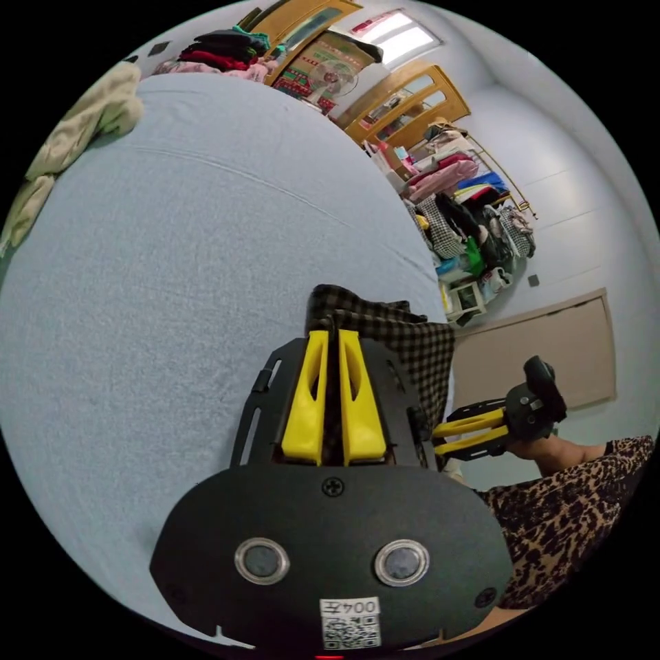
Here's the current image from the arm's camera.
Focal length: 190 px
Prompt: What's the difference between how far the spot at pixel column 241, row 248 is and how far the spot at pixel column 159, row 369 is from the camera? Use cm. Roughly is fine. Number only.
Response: 7

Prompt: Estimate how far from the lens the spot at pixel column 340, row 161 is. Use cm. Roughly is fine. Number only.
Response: 39

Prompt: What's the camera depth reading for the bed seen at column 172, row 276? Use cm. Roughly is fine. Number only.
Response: 14

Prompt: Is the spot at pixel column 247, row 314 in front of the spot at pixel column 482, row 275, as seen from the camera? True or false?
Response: true

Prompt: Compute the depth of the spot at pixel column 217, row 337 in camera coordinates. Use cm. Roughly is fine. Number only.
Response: 16

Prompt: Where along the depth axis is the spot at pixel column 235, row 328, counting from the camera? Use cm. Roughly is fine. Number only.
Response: 17

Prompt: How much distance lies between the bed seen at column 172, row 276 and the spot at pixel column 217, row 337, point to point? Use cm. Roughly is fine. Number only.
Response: 8

